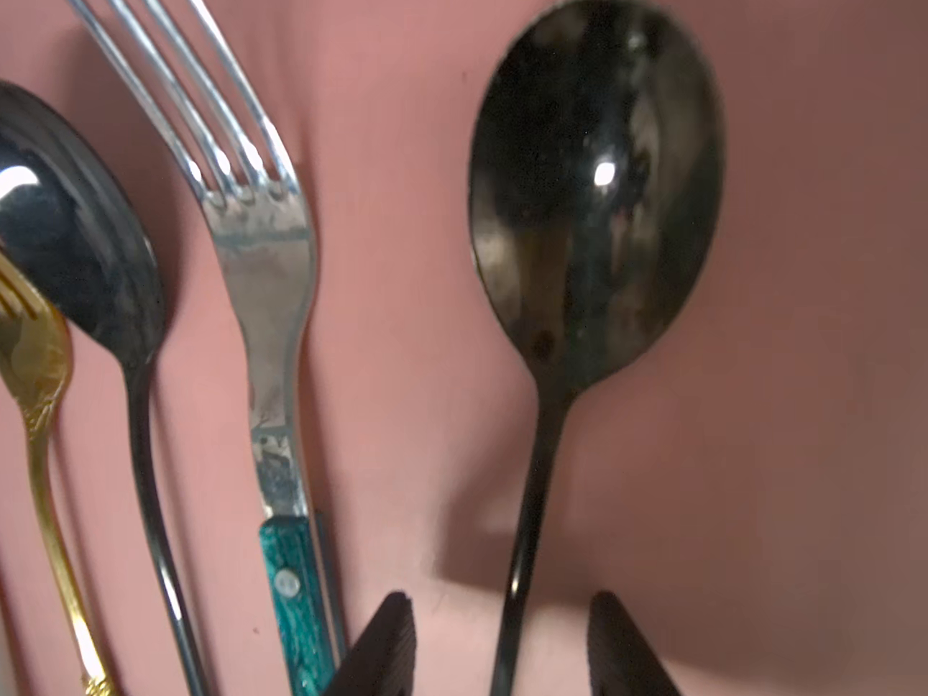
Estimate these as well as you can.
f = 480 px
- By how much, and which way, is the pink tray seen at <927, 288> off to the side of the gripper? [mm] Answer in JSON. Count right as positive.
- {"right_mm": 67}
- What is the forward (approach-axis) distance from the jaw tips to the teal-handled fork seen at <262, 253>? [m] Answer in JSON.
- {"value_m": 0.037}
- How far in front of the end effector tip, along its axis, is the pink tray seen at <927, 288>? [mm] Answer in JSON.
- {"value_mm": 9}
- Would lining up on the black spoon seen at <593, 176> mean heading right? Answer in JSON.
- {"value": true}
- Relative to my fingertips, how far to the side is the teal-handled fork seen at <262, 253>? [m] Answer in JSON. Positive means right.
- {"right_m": -0.051}
